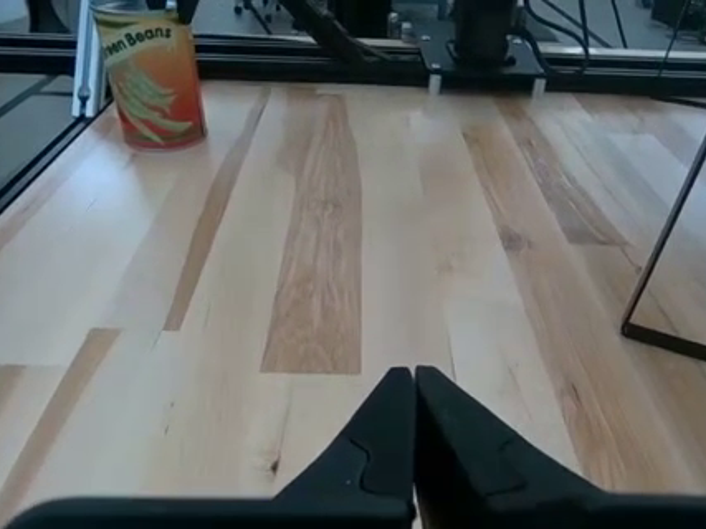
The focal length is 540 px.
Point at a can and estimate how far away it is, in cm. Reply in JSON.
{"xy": [146, 40], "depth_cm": 36.8}
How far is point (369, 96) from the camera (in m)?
0.536
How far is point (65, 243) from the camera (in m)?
0.326
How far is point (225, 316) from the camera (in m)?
0.279
